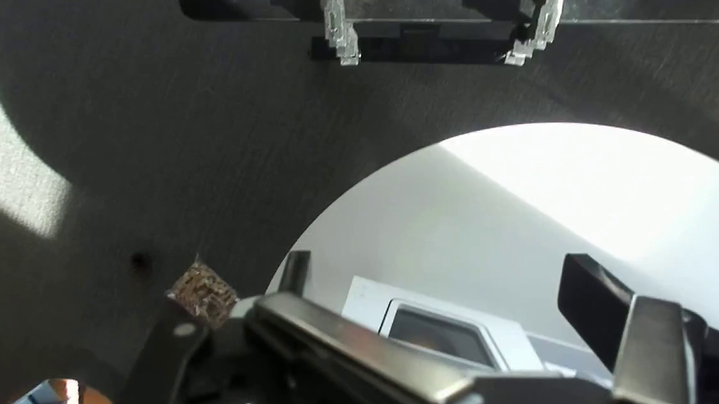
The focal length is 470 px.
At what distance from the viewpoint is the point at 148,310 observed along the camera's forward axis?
1665 mm

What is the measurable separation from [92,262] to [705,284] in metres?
1.755

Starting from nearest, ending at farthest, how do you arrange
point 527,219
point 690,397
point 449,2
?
point 690,397
point 449,2
point 527,219

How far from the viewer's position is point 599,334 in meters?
0.135

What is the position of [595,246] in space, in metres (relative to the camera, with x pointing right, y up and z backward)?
(0.359, -0.068, -0.721)

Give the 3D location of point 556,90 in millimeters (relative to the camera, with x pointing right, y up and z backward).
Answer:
(574, 326, -1374)

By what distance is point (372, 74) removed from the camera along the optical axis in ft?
4.676

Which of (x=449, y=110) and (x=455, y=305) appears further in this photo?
(x=449, y=110)

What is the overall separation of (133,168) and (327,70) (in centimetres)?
74.2

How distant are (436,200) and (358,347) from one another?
0.651 metres

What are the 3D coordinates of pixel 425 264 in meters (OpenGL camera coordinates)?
(0.106, -0.101, -0.750)

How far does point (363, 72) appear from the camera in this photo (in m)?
1.427

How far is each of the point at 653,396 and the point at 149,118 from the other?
1664 mm

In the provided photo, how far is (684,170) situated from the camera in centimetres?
68.5

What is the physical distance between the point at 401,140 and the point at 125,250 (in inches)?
40.90

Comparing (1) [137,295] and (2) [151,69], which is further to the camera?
(1) [137,295]

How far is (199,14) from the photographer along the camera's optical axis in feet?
1.779

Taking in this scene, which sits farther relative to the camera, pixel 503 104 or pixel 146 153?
pixel 146 153

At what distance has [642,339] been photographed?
9.9 cm

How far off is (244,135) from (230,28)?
13.00 inches

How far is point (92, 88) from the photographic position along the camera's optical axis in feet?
5.049

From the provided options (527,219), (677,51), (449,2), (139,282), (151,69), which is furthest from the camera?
(139,282)

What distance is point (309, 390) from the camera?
0.291ft
